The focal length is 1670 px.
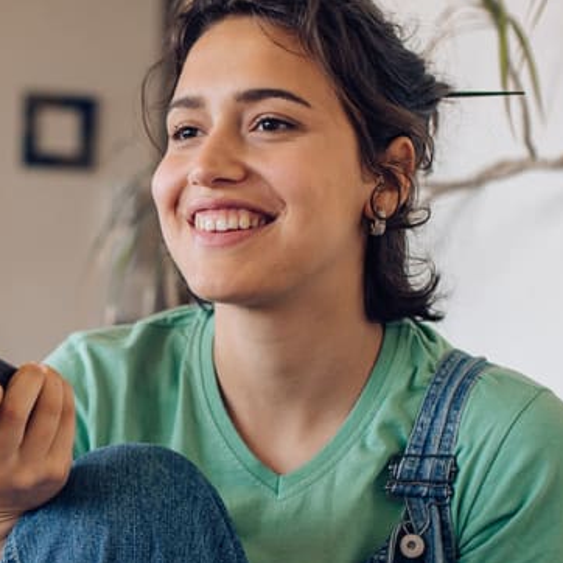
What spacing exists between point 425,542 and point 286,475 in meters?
0.17

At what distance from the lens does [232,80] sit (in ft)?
5.02

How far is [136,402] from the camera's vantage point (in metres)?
1.60

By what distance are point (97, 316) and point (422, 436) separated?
3411 millimetres

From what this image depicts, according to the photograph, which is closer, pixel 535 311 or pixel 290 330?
pixel 290 330

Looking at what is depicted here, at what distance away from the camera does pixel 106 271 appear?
181 inches

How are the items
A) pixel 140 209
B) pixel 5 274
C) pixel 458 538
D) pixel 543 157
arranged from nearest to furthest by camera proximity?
pixel 458 538
pixel 543 157
pixel 140 209
pixel 5 274

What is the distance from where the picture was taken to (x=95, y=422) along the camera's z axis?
156cm

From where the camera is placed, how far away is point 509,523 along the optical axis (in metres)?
1.38

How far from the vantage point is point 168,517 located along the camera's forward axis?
4.15ft

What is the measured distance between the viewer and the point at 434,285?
5.51ft

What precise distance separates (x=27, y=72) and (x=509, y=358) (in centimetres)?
284

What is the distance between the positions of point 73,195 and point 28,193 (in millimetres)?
137

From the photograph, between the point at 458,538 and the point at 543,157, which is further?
the point at 543,157

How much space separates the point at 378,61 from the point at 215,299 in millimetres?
278

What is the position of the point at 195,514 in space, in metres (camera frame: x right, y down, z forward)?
(-0.07, 0.18, 1.29)

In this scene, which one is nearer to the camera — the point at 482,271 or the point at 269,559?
the point at 269,559

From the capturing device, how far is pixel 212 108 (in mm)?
1536

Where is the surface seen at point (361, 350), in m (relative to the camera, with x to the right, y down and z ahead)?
(0.08, 0.07, 1.59)

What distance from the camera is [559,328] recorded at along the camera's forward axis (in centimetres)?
218

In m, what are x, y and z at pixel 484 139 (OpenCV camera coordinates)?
(0.29, -0.20, 2.39)

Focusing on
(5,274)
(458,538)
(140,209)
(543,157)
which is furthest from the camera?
(5,274)

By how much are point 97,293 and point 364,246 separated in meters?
3.27
